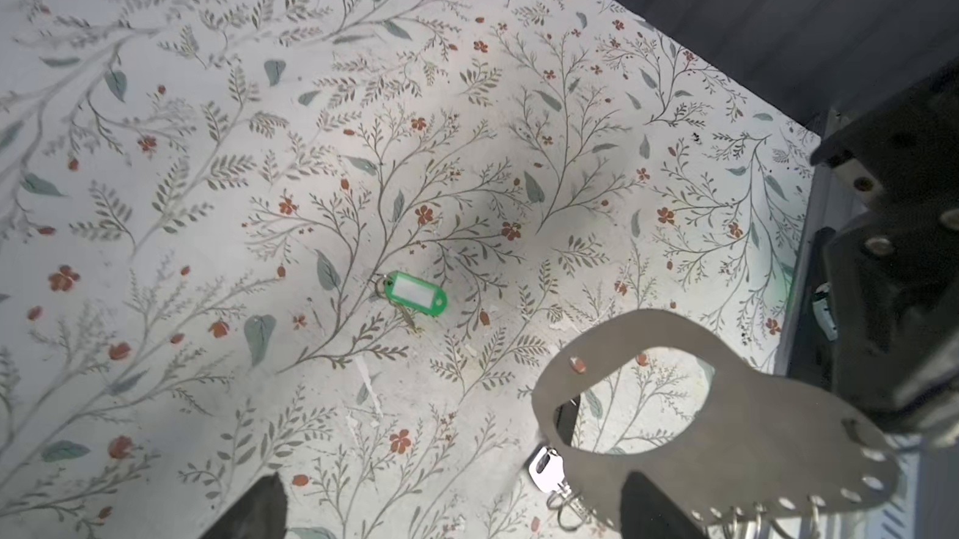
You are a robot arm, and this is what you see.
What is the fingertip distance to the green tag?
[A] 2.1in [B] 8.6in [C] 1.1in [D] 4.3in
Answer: B
